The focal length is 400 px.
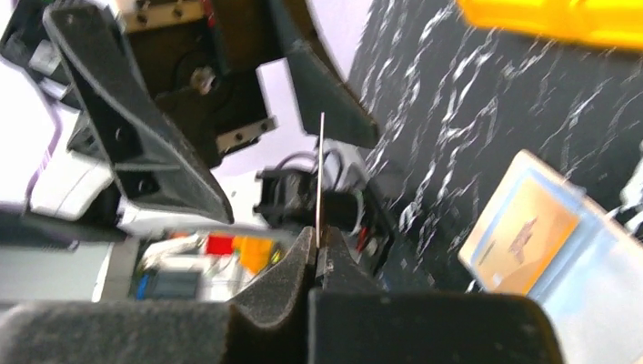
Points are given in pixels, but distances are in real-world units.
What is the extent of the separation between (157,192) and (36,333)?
0.193 metres

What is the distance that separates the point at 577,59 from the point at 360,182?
1.203 feet

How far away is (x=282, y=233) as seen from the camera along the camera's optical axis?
0.526 m

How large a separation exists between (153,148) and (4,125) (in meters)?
0.670

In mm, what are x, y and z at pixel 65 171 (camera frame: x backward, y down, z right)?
(-422, -11, -266)

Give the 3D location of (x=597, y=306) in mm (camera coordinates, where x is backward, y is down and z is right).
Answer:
(-212, 70, 156)

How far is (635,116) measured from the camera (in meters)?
0.215

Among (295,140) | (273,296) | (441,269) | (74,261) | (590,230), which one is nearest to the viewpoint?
(273,296)

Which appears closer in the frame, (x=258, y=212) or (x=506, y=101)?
(x=506, y=101)

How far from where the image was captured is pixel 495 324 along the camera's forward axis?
0.031 m

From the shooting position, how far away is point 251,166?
0.840m

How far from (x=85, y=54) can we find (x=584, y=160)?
0.283 metres

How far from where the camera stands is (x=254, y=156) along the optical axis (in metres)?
0.830

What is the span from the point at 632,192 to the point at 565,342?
0.317 feet

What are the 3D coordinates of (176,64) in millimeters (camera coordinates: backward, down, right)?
(-224, -66, -80)

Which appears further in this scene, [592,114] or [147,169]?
[592,114]

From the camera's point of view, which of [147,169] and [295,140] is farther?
[295,140]

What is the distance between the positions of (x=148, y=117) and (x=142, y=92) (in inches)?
0.57

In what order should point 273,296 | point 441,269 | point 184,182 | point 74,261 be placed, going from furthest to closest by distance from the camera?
point 74,261, point 441,269, point 184,182, point 273,296

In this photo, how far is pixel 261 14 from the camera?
0.799ft

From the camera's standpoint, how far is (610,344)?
0.660 feet

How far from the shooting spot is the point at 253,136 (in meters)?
0.259

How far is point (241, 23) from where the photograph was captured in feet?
0.777
